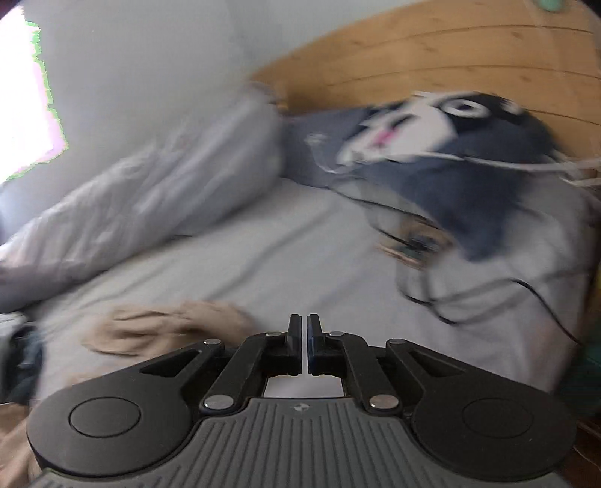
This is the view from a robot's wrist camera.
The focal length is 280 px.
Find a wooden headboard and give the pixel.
450,56

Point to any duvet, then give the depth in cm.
157,195, 61.3 cm

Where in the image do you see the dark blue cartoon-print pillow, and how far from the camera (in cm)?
469,169, 27.1 cm

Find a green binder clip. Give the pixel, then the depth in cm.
No green binder clip in view, so I can't say.

